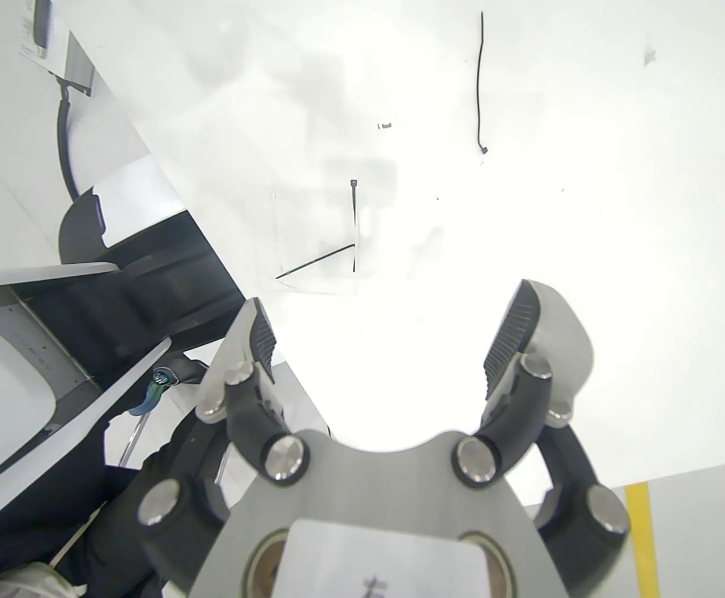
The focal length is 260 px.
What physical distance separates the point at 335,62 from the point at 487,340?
0.300m

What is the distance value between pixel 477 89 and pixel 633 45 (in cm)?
11.8

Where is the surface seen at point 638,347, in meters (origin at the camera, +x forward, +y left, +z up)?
(0.271, -0.273, -0.073)

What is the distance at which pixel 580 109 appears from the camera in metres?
0.207

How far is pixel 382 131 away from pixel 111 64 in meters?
0.237

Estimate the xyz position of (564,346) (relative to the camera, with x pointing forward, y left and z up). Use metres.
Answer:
(0.077, -0.055, -0.020)

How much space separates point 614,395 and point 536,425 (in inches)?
13.11

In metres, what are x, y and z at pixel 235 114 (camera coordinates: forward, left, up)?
(0.223, 0.131, 0.146)

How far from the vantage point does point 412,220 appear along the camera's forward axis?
24.4 cm

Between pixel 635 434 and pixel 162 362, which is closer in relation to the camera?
pixel 635 434

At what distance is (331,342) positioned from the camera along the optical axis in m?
0.292

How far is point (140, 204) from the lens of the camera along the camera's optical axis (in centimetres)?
56.4

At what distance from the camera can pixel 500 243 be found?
0.804 feet

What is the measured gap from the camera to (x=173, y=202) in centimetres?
55.4

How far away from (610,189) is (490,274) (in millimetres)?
124

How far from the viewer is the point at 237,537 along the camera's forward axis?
0.161ft

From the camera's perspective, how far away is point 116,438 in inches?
48.42

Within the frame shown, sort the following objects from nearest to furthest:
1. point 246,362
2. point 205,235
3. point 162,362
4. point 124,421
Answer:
point 246,362 → point 205,235 → point 162,362 → point 124,421

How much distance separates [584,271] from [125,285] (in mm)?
795

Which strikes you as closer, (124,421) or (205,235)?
(205,235)

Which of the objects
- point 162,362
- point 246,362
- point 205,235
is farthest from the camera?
point 162,362

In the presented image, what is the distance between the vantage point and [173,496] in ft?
0.195

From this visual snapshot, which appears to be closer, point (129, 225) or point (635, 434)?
point (635, 434)
